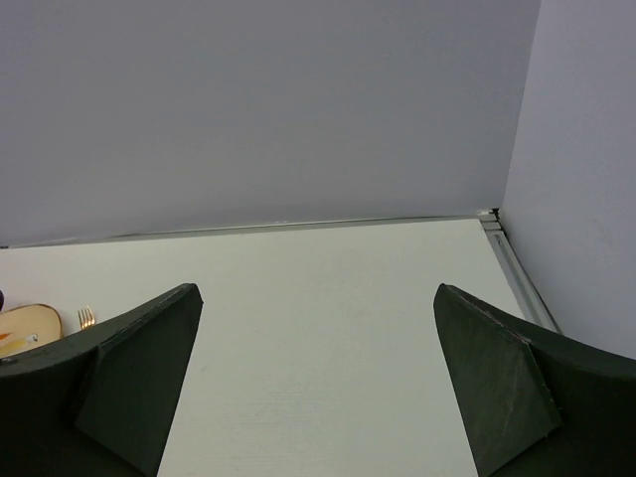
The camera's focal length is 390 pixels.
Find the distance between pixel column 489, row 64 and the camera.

63.9cm.

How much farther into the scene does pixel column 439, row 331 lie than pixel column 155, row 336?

3.1cm.

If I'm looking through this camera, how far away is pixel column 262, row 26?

62.3cm.

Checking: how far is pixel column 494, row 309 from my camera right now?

11.3cm.

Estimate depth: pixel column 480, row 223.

77.5cm.

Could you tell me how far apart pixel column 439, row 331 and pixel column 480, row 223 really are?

69.7cm.

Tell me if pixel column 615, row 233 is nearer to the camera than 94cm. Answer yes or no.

Yes.

